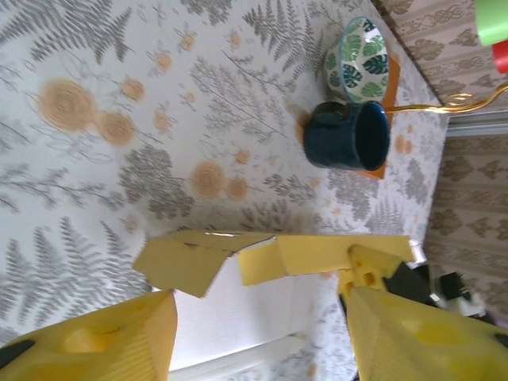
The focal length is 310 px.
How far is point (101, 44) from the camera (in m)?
0.26
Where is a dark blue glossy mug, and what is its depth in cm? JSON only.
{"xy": [349, 136], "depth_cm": 36.8}
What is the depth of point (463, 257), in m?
0.70
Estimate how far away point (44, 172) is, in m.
0.24
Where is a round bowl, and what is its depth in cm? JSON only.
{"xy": [360, 59], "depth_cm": 46.9}
